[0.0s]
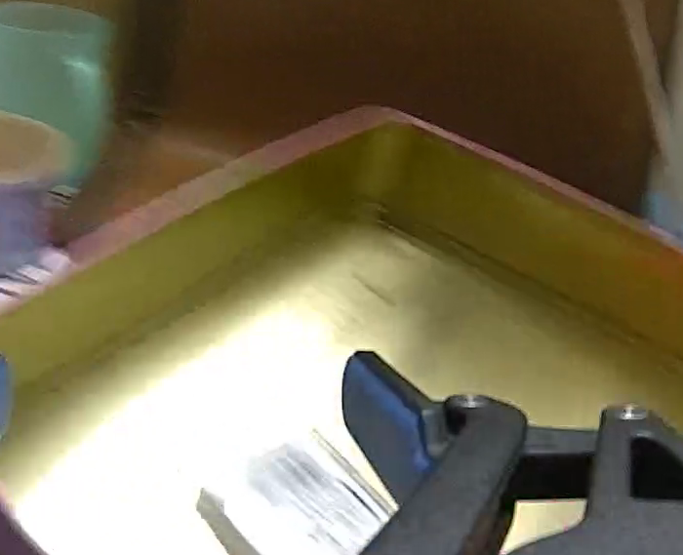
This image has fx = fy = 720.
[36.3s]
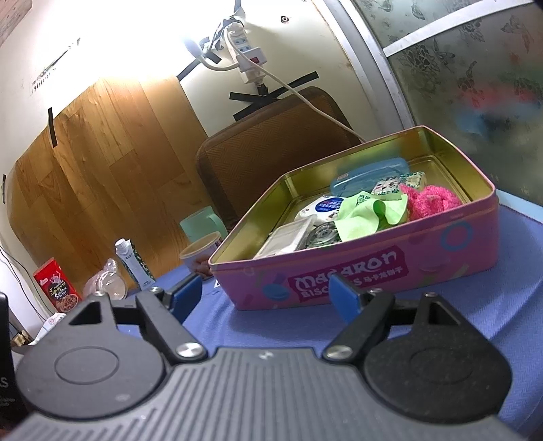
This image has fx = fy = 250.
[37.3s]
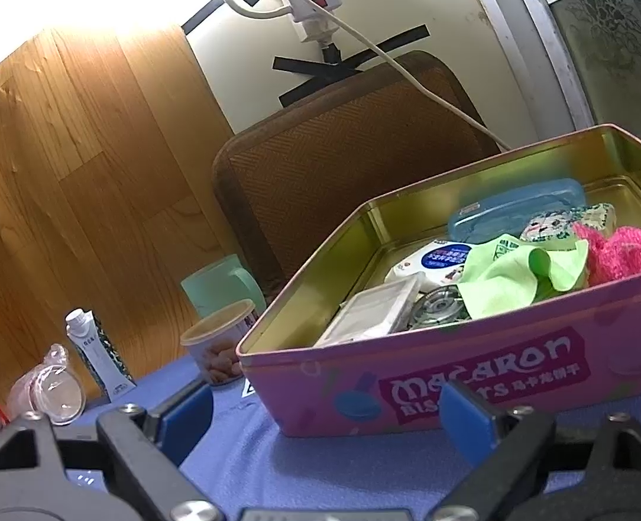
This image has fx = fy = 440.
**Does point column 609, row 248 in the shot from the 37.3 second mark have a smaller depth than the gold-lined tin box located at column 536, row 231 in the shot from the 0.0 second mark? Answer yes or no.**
yes

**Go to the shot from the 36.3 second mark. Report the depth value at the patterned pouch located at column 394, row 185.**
0.315 m

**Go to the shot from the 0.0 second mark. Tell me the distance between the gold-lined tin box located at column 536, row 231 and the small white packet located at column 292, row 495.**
0.216 m

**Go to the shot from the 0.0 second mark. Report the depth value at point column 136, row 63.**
0.445 m

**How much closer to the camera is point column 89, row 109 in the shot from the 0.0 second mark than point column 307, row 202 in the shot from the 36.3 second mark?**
0.123 m

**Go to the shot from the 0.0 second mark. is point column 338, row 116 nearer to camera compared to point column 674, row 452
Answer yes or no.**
no

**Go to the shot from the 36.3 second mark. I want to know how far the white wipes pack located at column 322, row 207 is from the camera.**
0.402 m

